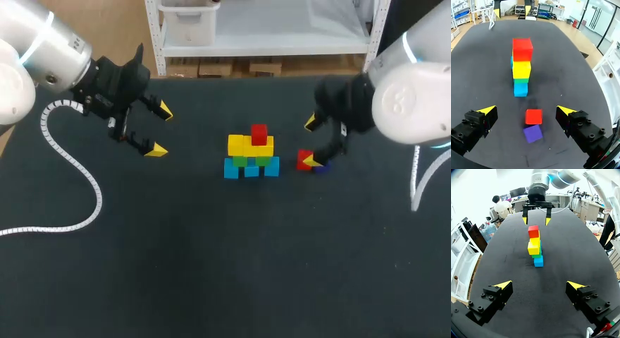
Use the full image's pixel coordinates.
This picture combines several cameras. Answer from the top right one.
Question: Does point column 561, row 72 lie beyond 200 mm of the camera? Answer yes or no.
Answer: yes

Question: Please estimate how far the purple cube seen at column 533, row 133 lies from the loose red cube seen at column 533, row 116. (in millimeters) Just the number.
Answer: 34

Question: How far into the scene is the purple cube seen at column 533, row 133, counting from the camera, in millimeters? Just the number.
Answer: 133

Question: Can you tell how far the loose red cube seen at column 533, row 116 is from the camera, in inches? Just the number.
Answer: 5.9

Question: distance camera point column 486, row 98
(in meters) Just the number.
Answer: 0.175

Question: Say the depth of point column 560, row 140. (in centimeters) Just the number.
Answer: 15.8

